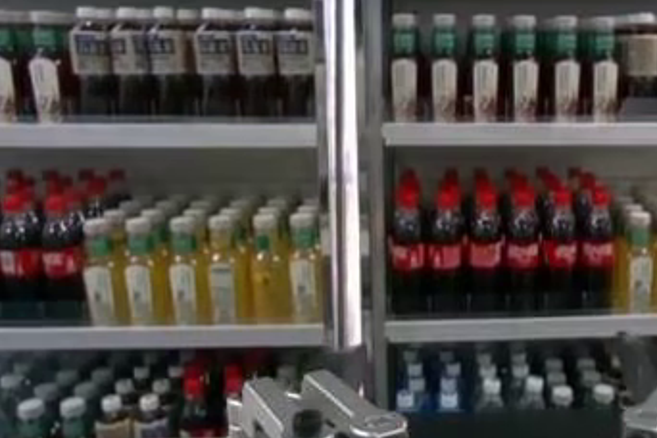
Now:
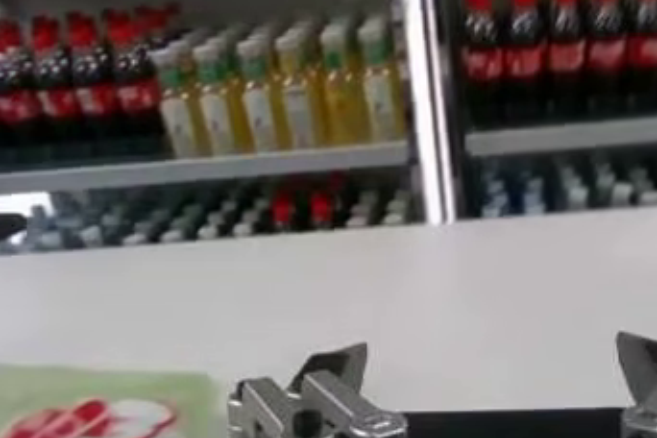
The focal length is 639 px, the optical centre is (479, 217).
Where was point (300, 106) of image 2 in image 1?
[225, 283]
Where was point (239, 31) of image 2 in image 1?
[176, 205]
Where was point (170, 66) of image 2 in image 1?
[99, 235]
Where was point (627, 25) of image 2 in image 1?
[542, 229]
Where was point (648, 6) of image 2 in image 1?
[562, 214]
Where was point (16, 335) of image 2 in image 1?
out of view
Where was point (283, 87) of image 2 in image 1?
[210, 263]
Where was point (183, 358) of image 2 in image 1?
out of view
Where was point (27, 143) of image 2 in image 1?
out of view
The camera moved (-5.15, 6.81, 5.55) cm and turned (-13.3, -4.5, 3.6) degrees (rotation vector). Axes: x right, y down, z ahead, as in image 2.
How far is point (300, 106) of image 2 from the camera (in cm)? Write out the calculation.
In image 1: (225, 283)
Lens distortion: small
Corrected for the turn = (225, 283) rotated by (13.3, 4.5, -3.6) degrees = (281, 148)
Shift in y = 148 - 106 = 42 px
Pixels from centre = 148 - 217 = -69 px
Depth = (focal length × move down - pixels from centre × move ahead) / shift = (639 × 6.81 - (-69) × 5.55) / 42 = (4351.59 - (-382.95)) / 42 = 4734.54 / 42 = 112.7 cm
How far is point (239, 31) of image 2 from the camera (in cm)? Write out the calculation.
In image 1: (176, 205)
Lens distortion: small
Corrected for the turn = (176, 205) rotated by (13.3, 4.5, -3.6) degrees = (223, 74)
Shift in y = 74 - 31 = 43 px
Pixels from centre = 74 - 217 = -143 px
Depth = (focal length × move down - pixels from centre × move ahead) / shift = (639 × 6.81 - (-143) × 5.55) / 43 = (4351.59 - (-793.65)) / 43 = 5145.24 / 43 = 119.7 cm
